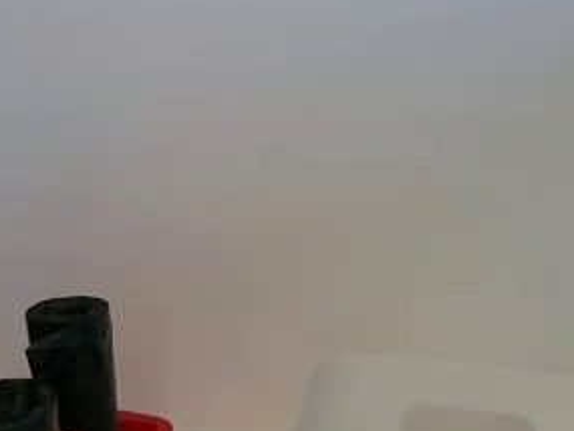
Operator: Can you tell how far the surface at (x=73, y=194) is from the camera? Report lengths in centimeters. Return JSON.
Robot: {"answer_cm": 56.6}
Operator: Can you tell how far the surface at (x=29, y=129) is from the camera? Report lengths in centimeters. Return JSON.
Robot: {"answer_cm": 55.8}
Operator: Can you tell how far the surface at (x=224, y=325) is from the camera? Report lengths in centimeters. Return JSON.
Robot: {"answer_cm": 57.8}
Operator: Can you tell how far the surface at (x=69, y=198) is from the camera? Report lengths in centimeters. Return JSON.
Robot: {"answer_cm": 56.8}
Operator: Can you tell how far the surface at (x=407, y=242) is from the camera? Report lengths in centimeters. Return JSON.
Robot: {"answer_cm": 54.6}
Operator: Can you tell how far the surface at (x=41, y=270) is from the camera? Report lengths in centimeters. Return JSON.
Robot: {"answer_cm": 58.6}
